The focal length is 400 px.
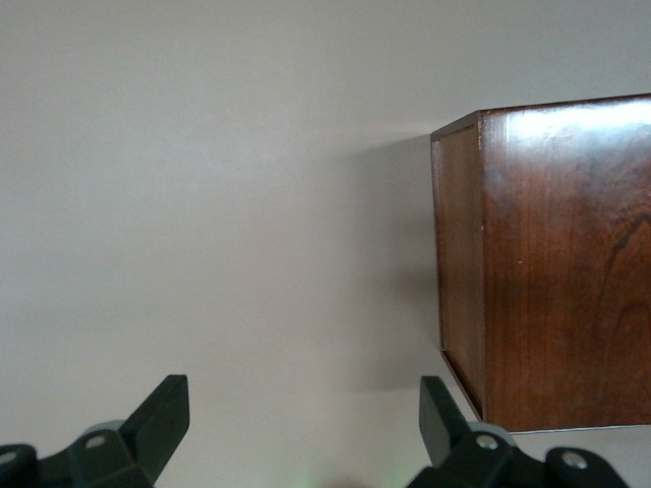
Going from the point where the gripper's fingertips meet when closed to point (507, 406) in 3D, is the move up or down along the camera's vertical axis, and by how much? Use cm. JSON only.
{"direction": "down", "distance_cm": 10.9}

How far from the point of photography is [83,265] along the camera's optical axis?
2.099ft

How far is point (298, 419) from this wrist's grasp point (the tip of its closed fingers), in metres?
0.560

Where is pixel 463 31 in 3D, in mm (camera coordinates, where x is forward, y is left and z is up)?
(556, -191, 309)

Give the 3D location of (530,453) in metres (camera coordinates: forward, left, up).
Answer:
(0.669, -0.346, -0.353)

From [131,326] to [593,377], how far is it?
65.6 cm

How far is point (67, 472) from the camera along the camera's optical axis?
0.102 meters

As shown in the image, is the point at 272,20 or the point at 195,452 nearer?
the point at 272,20

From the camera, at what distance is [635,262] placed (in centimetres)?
39.3

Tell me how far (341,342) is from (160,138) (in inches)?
16.82

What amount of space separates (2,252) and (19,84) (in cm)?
26.8

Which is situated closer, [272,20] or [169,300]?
[272,20]

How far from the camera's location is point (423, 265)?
2.025ft

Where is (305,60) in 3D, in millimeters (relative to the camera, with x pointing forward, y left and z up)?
(572, 34, 274)

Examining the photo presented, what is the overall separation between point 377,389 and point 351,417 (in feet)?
0.223

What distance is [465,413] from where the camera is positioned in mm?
657

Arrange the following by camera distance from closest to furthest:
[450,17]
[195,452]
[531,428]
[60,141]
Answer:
[531,428] < [450,17] < [60,141] < [195,452]

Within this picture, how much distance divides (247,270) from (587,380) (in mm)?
470

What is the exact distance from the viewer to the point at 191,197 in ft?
2.014

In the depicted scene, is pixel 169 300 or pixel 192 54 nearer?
pixel 192 54

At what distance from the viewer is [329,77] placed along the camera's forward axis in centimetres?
57.5

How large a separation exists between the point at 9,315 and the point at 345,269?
1.876 ft

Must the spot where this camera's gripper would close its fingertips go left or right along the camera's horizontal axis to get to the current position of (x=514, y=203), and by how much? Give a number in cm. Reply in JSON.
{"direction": "right", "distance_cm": 19.4}

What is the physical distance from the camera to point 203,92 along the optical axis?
23.04 inches

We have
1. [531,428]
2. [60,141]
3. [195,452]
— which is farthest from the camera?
[195,452]

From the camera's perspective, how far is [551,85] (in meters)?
0.564

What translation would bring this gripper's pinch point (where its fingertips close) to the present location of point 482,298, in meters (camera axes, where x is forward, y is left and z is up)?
(0.247, -0.171, 0.010)
